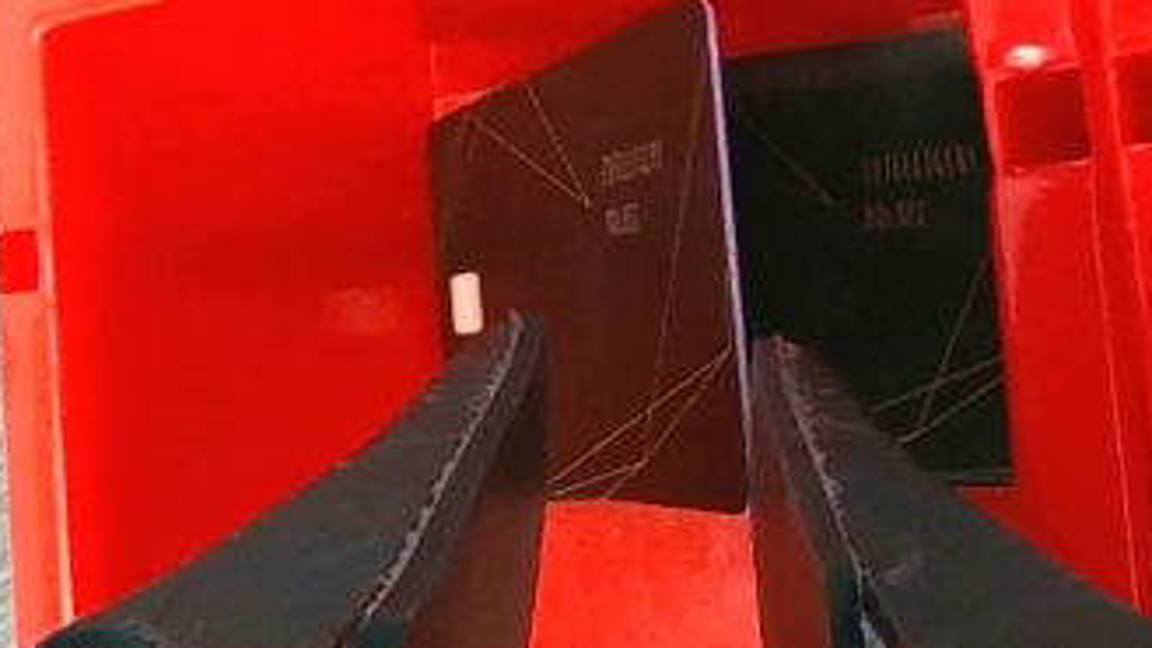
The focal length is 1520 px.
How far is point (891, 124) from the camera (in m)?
0.193
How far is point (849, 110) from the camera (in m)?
0.196
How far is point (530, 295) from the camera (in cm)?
20.3
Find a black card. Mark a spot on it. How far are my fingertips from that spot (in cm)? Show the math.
Where the fingertips would meet: pixel (632, 373), depth ≈ 14.9 cm
Black card: pixel (593, 232), depth ≈ 19.2 cm
Ahead = object depth - fingertip depth = 19.2 - 14.9 = 4.3 cm
Right of the fingertips ≈ -0.6 cm
Down from the fingertips ≈ -1.3 cm
Distance = √(ahead² + right² + down²) = √(4.3² + (-0.6)² + (-1.3)²) = 4.5 cm
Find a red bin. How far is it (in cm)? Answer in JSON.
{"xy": [187, 232], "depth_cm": 18.1}
